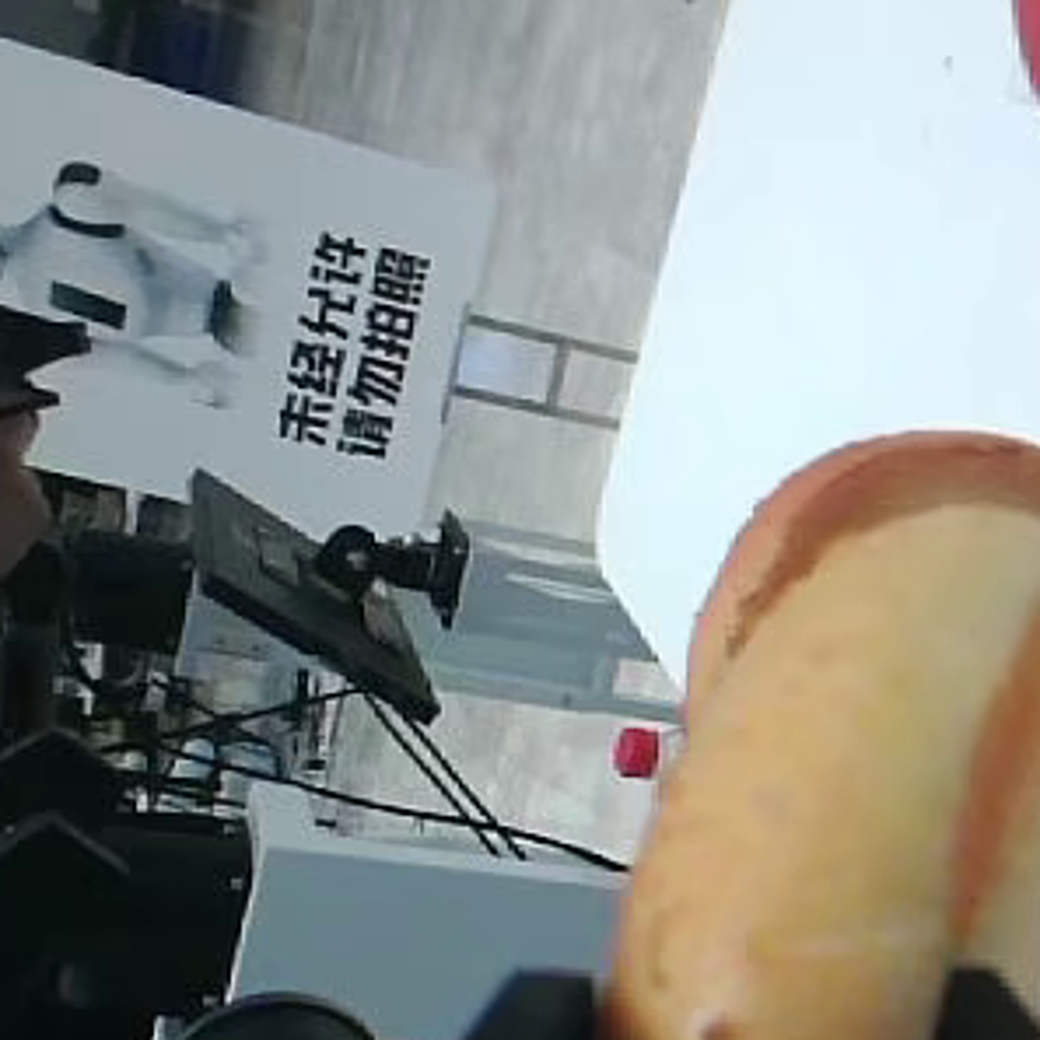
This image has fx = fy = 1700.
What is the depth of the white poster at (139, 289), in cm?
295.8
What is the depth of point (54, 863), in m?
0.364
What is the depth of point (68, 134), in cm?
283.7
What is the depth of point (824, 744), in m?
0.108
